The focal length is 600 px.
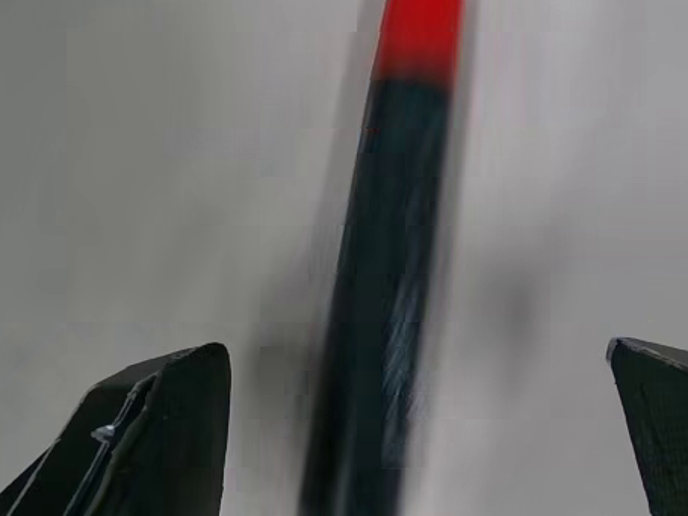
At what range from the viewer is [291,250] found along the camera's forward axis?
12.2 centimetres

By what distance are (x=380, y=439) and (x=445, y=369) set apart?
22 mm

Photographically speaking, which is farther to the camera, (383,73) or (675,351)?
(383,73)

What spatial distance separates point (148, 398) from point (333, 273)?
0.057 metres

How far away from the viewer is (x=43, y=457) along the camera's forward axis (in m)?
0.062

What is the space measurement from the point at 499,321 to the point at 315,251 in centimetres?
4.0

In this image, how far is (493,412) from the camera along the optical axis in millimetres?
112

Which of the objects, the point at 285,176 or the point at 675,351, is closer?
the point at 675,351

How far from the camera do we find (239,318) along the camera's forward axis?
0.384ft

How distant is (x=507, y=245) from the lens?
124 millimetres

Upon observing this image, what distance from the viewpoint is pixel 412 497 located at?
107 mm

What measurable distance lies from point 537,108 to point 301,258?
6.3cm

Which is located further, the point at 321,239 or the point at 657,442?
the point at 321,239

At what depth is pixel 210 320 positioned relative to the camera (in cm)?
11.7

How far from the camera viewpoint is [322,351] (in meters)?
0.112

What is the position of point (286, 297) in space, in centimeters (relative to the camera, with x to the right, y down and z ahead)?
(-1.1, 0.8, 11.9)

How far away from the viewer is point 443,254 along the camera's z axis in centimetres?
12.2

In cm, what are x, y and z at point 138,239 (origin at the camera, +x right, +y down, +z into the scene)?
(-4.2, -0.4, 12.2)

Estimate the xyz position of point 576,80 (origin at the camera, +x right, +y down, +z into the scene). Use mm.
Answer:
(53, -40, 137)

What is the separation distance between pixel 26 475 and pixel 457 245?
0.289 ft
